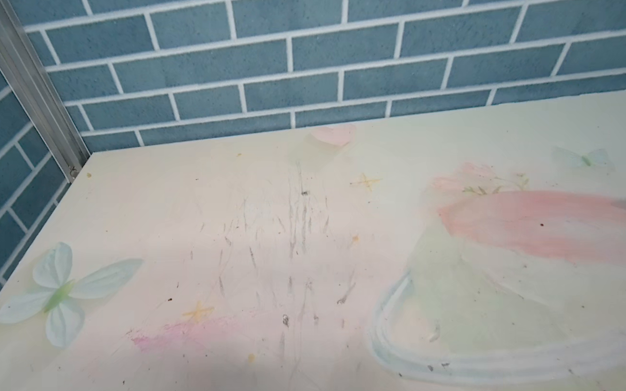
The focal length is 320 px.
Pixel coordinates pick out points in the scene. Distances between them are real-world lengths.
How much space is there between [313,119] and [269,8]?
135 mm

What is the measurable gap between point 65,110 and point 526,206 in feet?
1.73

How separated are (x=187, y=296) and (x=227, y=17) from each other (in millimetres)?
297

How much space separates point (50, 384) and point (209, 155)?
0.871 ft

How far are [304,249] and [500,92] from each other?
0.35 meters

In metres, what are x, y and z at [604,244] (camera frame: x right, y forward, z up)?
(0.209, 0.273, -0.036)

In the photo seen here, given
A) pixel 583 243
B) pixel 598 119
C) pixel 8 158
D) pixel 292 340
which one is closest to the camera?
pixel 292 340

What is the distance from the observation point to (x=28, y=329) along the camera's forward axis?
21.0cm

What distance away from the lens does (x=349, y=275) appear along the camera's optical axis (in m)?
0.25

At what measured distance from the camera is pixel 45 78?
376 millimetres

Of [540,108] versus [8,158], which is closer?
[8,158]

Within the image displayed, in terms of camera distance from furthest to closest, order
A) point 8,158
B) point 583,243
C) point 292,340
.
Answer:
point 8,158
point 583,243
point 292,340

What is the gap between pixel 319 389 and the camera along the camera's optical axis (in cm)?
18.5

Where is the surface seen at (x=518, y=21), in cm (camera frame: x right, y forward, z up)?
(21.8, 42.6, 17.3)

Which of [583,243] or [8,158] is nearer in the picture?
[583,243]

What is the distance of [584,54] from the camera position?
0.46 metres

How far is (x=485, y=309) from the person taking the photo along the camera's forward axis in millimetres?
229

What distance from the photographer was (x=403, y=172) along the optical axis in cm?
34.7

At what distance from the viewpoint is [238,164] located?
0.37m

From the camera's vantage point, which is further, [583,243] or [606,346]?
[583,243]

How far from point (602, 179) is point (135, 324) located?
16.07 inches

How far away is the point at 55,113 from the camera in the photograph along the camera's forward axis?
0.39 meters

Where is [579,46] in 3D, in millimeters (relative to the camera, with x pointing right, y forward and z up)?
(296, 451, 153)
